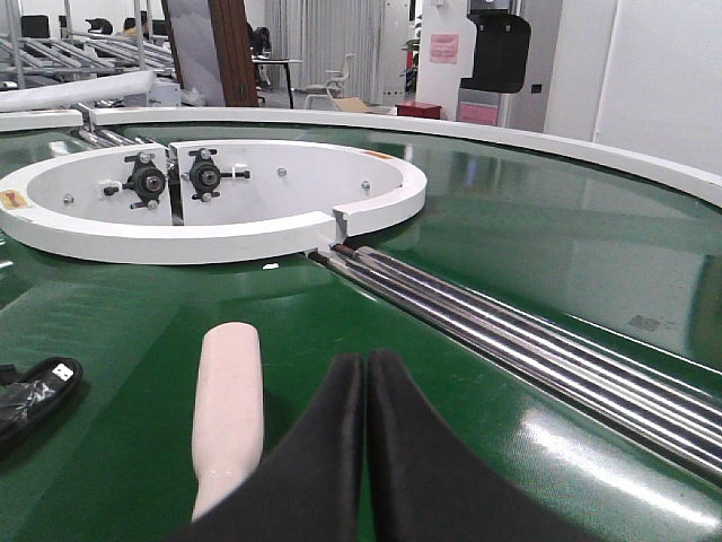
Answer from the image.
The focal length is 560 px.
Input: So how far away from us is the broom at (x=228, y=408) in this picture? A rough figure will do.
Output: about 0.31 meters
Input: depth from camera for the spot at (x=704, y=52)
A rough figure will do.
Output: about 2.88 meters
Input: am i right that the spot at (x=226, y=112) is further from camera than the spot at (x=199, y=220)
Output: yes
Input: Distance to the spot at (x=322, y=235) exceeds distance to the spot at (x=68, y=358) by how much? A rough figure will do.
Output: about 0.27 meters
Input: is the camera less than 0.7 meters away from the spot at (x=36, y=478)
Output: yes
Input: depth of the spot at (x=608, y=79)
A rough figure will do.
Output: about 3.30 meters
